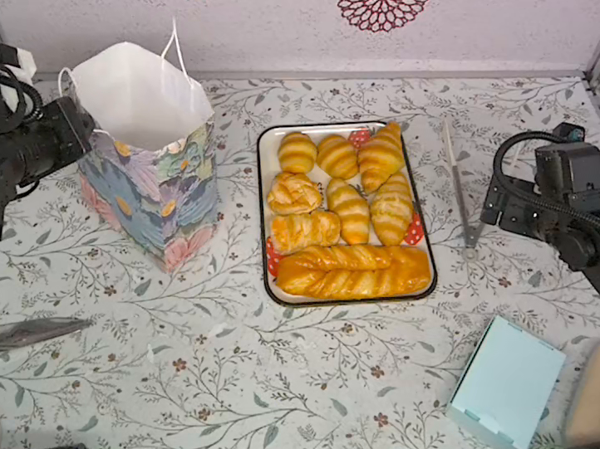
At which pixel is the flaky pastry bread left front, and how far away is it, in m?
(292, 230), 0.965 m
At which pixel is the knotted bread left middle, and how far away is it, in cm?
(288, 192), 101.2 cm
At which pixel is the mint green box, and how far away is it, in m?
(509, 372), 0.838 m
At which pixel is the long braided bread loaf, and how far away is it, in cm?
(318, 271), 92.6 cm
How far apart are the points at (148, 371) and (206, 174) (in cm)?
29.0
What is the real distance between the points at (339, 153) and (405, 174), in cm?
12.2
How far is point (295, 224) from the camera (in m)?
0.971
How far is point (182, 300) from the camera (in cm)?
94.3
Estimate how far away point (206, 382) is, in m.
0.866
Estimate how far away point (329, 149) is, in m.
1.073
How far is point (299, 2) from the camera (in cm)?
115.6
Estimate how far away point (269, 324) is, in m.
0.918
